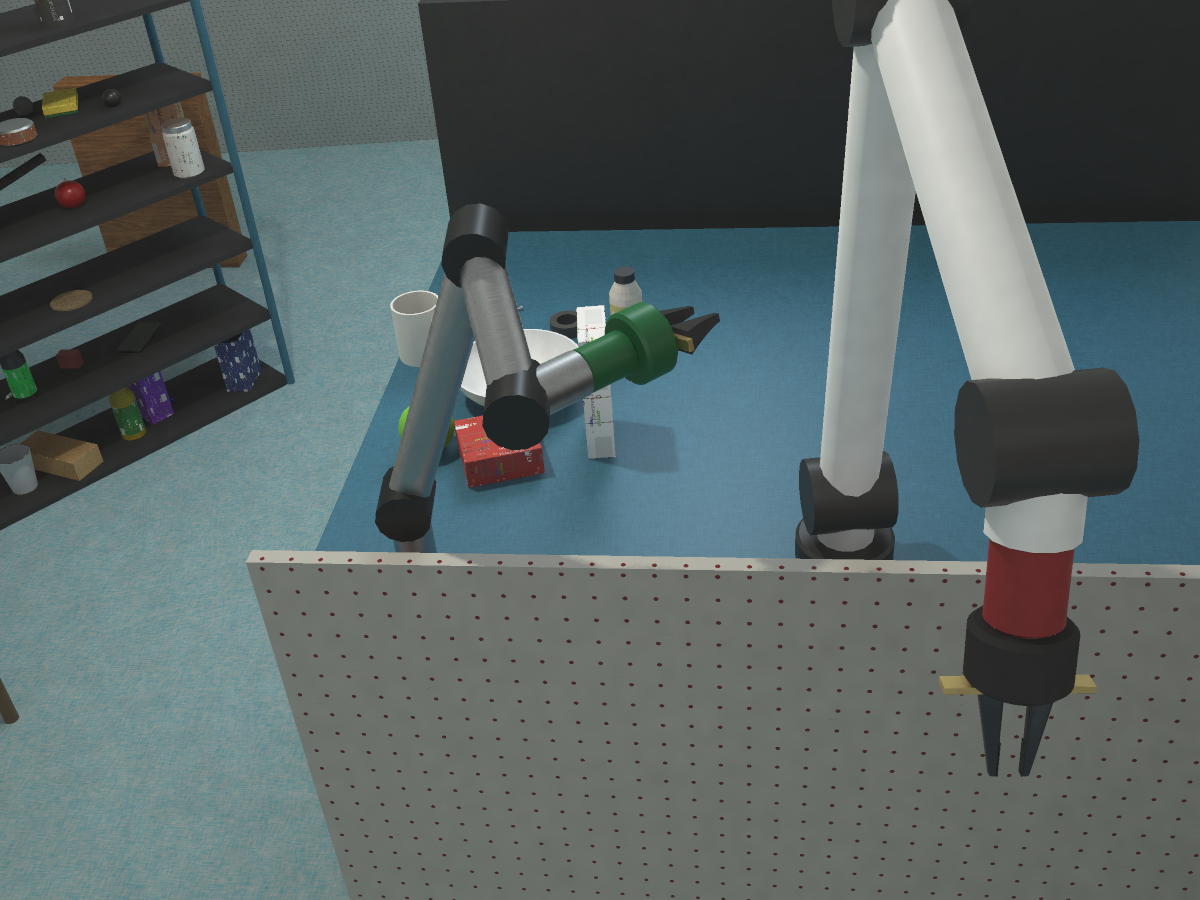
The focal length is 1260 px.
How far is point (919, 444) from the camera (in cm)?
162.0
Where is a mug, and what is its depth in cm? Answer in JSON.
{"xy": [413, 323], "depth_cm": 181.5}
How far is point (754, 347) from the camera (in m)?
1.839
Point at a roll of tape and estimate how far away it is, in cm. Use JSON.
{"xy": [564, 323], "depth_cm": 192.6}
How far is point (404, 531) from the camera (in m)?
1.355
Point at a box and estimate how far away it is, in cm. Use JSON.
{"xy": [491, 457], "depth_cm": 159.1}
